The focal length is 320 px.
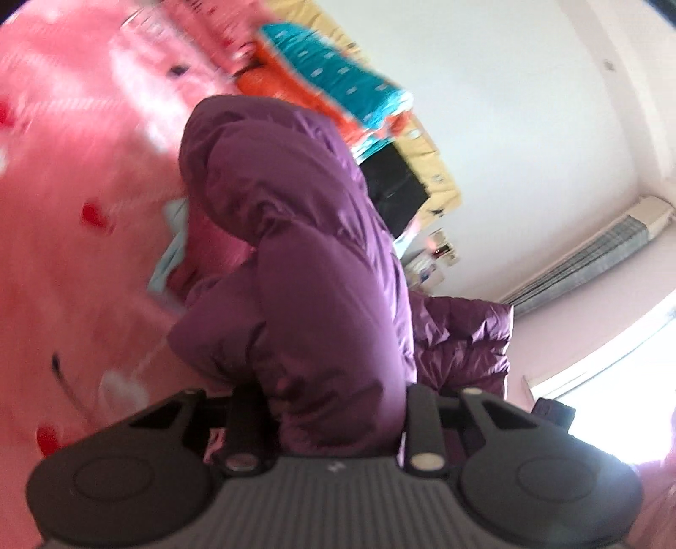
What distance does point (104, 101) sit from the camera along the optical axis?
36.3 centimetres

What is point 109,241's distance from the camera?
306 mm

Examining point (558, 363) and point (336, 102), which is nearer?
point (336, 102)

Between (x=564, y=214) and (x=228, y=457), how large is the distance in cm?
220.1

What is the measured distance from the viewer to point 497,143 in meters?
1.455

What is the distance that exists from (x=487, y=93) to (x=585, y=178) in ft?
2.797

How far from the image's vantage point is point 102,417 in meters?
0.213

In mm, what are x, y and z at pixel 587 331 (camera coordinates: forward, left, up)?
(1290, -1330, -181)

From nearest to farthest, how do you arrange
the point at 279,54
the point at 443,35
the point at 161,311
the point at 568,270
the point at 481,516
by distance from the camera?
the point at 481,516, the point at 161,311, the point at 279,54, the point at 443,35, the point at 568,270

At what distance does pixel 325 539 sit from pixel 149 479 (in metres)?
0.038

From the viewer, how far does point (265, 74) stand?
958mm

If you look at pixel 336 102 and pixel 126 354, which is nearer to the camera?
pixel 126 354

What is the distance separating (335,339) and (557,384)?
5.540ft

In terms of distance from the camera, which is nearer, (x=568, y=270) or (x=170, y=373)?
(x=170, y=373)

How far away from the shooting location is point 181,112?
581 millimetres

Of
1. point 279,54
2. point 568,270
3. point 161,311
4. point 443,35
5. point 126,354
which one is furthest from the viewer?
point 568,270

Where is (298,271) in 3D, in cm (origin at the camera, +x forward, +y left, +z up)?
(8.8, 1.1, 0.7)

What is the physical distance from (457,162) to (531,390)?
1.263 meters

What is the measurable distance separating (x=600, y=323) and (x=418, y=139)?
1394 mm

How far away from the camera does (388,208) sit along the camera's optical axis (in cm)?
128.4

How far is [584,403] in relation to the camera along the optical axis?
1188 mm

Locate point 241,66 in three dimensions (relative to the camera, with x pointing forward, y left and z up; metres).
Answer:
(0.949, 0.376, 0.903)

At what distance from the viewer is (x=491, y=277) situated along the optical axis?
6.108ft
